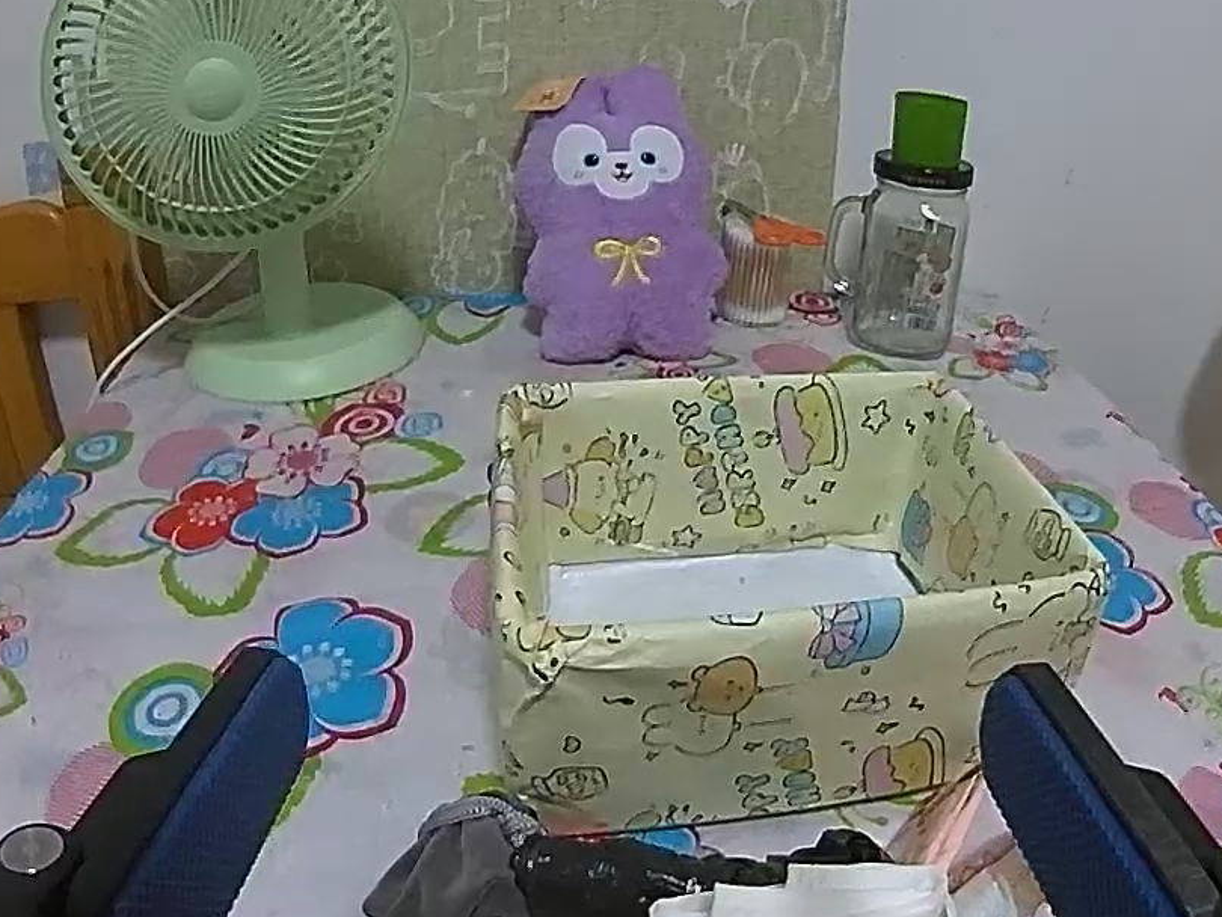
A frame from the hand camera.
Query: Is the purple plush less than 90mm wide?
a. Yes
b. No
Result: b
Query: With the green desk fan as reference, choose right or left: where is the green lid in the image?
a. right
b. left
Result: a
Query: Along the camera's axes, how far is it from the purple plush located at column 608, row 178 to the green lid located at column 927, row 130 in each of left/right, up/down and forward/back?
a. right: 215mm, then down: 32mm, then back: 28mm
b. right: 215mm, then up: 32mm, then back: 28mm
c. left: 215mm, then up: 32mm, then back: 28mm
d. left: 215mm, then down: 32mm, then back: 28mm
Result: b
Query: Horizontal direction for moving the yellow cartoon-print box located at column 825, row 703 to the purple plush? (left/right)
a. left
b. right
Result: a
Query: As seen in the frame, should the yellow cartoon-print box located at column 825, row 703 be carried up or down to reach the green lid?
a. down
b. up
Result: b
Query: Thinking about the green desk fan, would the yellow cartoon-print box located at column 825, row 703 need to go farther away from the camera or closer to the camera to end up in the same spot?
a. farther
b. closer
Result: a
